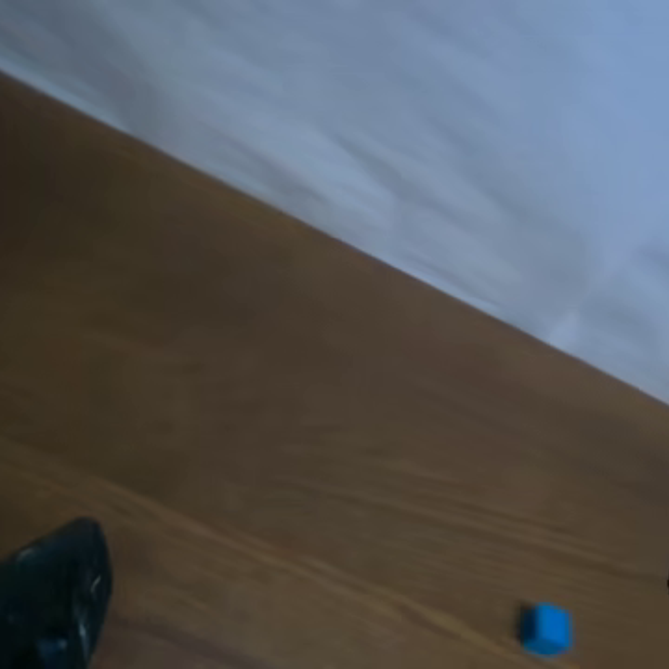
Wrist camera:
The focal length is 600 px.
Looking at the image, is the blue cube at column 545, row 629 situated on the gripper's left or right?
right
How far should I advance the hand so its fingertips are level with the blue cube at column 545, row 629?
~23.5 centimetres
